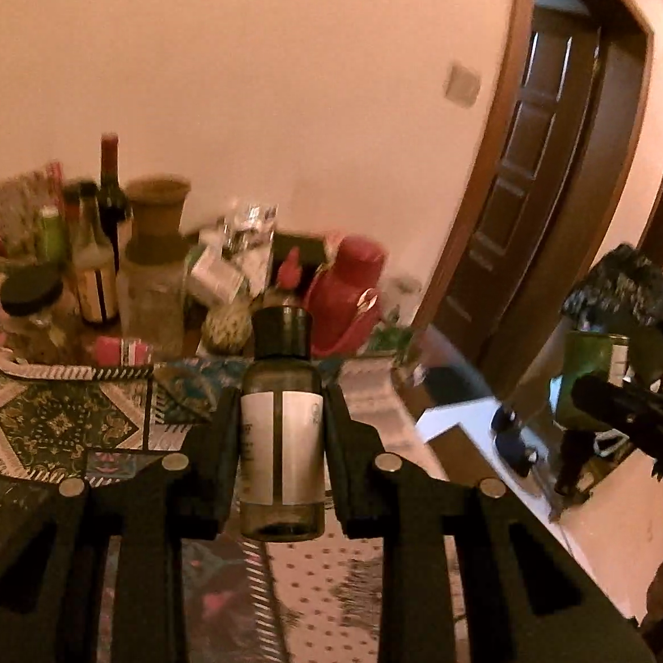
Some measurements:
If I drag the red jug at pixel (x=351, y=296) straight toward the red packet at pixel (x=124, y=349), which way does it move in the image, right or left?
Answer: Left
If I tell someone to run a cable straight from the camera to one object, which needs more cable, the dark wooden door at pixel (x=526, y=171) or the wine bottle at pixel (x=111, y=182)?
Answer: The dark wooden door
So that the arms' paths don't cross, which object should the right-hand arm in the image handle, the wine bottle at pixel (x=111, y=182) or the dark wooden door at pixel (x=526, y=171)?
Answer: The dark wooden door
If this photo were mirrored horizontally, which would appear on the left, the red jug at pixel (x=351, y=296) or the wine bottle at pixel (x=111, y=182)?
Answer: The red jug
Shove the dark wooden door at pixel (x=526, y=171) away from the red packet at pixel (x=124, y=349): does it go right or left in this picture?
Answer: Right
